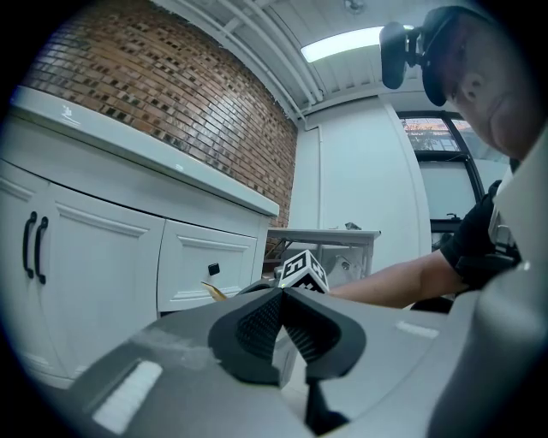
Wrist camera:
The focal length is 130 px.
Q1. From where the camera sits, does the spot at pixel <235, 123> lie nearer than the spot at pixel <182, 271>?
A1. No.

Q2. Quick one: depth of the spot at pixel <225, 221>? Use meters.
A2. 0.368 m.

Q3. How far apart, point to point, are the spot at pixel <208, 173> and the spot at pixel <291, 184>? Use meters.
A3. 1.293 m.

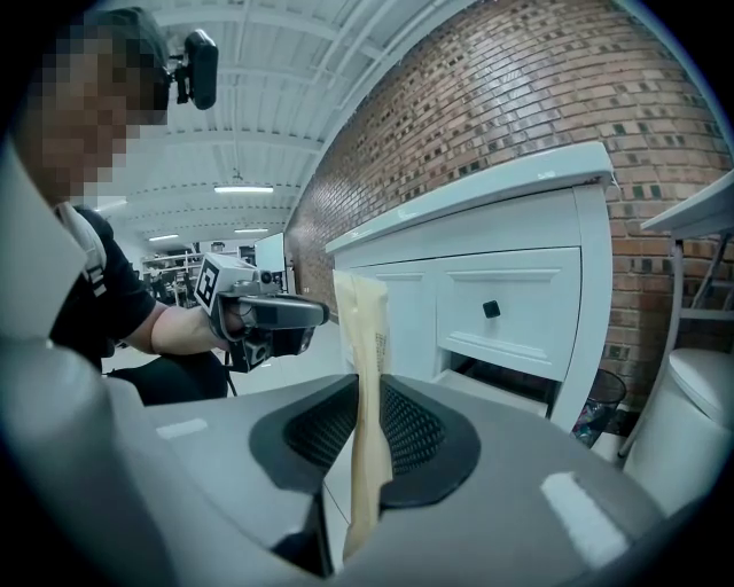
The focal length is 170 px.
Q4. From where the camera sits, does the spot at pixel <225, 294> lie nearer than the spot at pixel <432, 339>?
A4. Yes.

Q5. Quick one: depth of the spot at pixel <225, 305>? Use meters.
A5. 0.173 m.

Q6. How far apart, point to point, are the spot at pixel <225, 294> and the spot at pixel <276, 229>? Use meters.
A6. 5.508 m.

